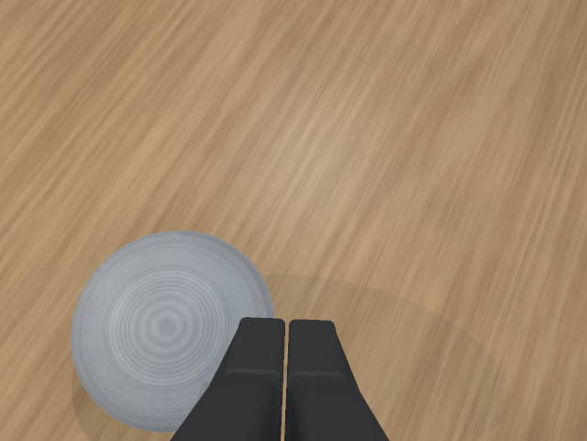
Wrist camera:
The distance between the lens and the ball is 4.5 inches.
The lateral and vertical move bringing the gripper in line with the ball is 1.3 inches left and 0.0 inches up.
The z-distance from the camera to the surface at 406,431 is 7.2 inches.
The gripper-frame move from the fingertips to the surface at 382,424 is 1.6 inches right, 2.8 inches down and 3.1 inches forward.
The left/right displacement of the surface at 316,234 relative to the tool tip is 0.5 inches right.
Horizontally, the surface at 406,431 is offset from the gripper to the right.
